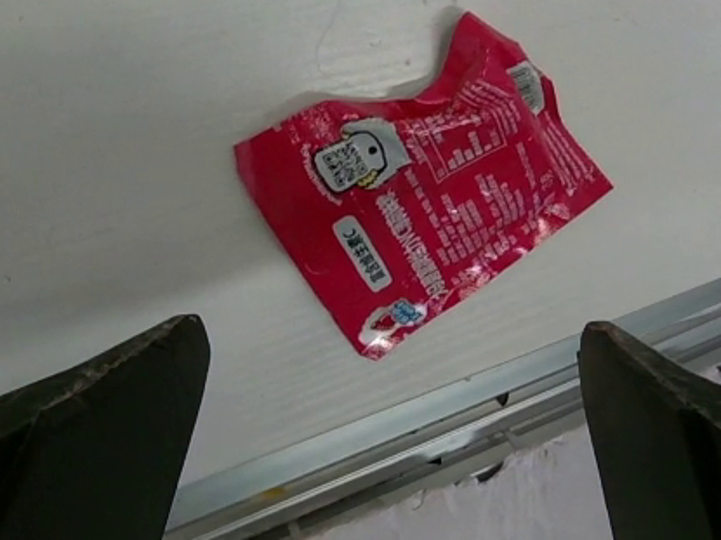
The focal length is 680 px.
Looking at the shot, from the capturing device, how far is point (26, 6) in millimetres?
172

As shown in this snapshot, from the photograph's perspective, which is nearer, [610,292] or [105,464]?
[105,464]

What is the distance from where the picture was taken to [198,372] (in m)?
0.15

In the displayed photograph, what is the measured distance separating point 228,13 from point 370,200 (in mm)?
65

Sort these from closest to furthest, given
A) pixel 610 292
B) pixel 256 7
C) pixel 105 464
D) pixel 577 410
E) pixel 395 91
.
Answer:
pixel 105 464 < pixel 256 7 < pixel 395 91 < pixel 610 292 < pixel 577 410

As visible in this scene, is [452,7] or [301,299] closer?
[452,7]

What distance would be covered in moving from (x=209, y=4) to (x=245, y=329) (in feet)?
0.32

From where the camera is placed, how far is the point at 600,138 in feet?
0.77

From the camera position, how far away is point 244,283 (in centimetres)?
21.5

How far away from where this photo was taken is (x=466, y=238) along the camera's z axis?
223 millimetres

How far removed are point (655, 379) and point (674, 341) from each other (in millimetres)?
208

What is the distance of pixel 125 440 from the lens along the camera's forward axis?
0.12 m

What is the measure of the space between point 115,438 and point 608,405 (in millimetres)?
86

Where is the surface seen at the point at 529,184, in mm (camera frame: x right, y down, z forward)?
(55, -28, 218)

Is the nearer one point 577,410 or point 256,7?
point 256,7

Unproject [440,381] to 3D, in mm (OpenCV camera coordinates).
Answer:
(30, 41, 252)

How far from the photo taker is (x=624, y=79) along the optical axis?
0.755 feet

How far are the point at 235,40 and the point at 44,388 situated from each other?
4.56 inches

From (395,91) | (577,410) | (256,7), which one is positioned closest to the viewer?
(256,7)

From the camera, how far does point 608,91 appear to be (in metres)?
0.23

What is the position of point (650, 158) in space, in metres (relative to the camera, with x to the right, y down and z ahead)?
(0.108, -0.042, 0.246)

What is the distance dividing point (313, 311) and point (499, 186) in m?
0.07

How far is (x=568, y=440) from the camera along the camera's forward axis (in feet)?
0.93
